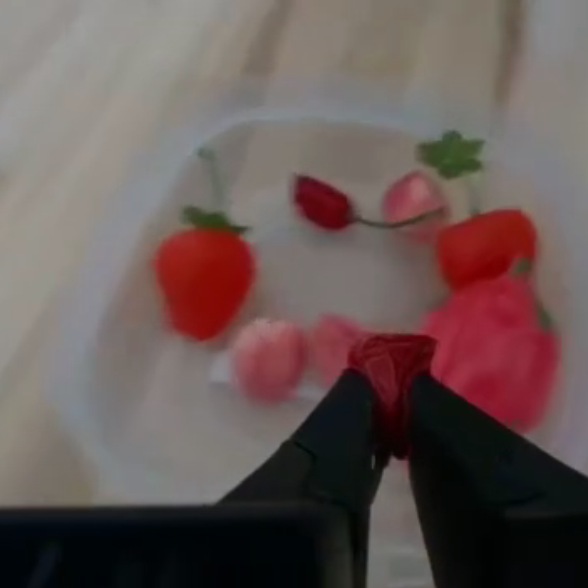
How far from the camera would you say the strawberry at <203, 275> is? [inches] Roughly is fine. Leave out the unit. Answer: 8
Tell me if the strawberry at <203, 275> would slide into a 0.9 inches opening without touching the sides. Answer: nope
